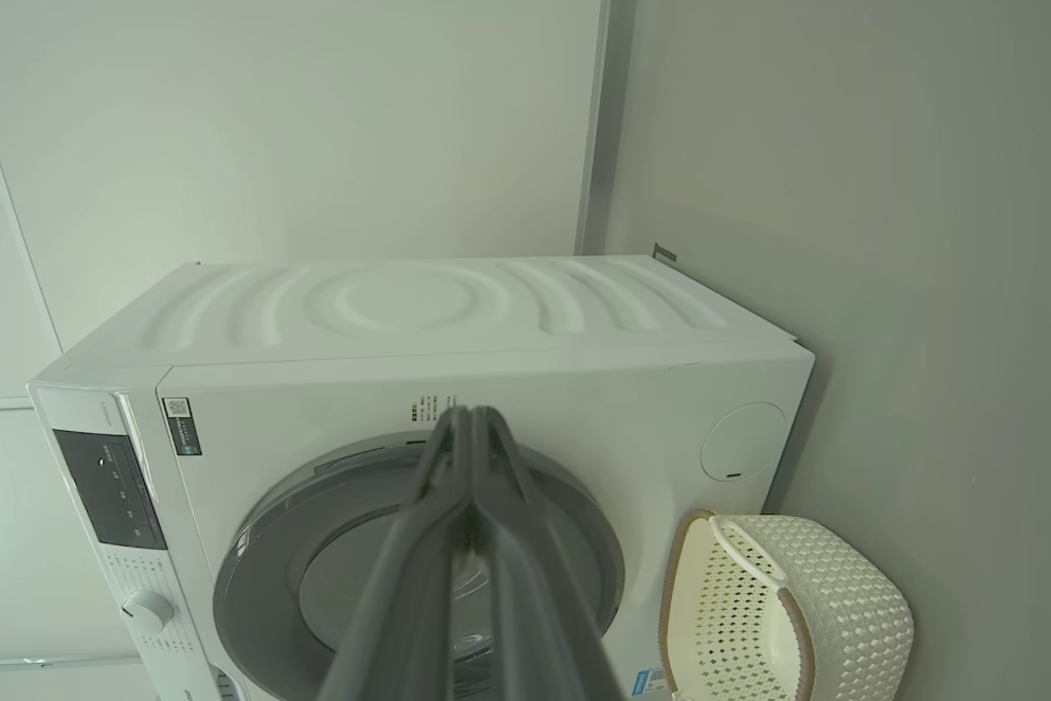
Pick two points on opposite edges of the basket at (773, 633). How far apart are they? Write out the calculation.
Physical size ≈ 29.1 cm
Opposite edges: (659, 633), (912, 633)
Size in pixels = 912 − 659 = 253 px
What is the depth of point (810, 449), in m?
0.59
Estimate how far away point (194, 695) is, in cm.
68.3
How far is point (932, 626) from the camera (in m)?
0.44
